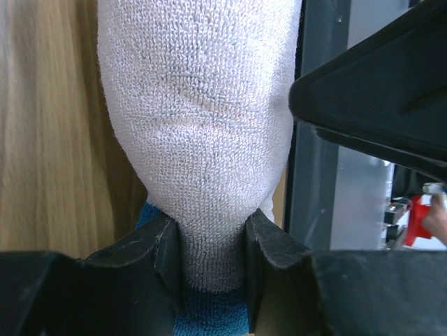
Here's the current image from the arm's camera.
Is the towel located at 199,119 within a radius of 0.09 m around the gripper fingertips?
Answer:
yes
